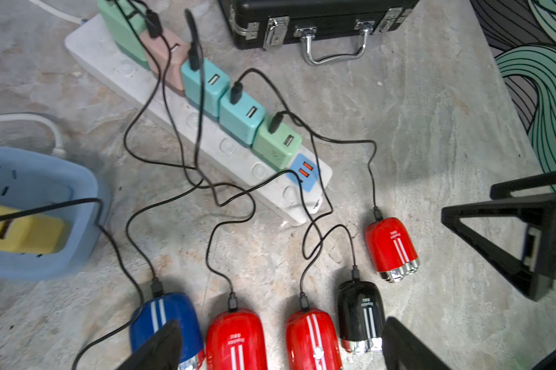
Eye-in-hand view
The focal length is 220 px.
> If I push the blue shaver at [175, 306] from its right side, will it move away from the centre or toward the centre of the photo?
Away from the centre.
> Rotate this image 180 degrees: would the white power strip at [230, 149] then appear lower than the black shaver at [361, 313]?
Yes.
> Making a two-panel strip of the blue shaver at [175, 306] and the mint-green adapter at [278, 143] arranged as they are in the photo, which panel goes on the left, the mint-green adapter at [278, 143] or the blue shaver at [175, 306]?
The blue shaver.
> To pan the camera from the white power strip at [230, 149] toward the black shaver at [361, 313], which way should it not turn, right or left?
Left.
